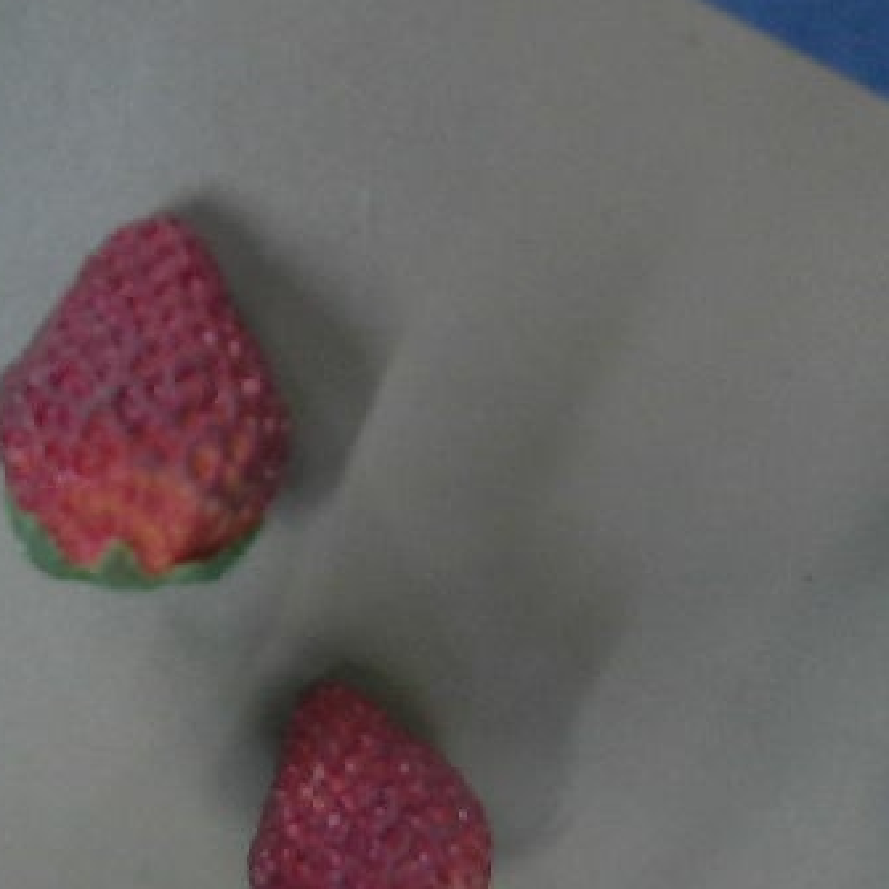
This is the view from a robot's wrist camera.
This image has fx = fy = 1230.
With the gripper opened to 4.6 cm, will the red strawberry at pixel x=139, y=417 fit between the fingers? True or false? True.
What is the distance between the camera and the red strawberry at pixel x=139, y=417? I'd estimate 12.1 cm.
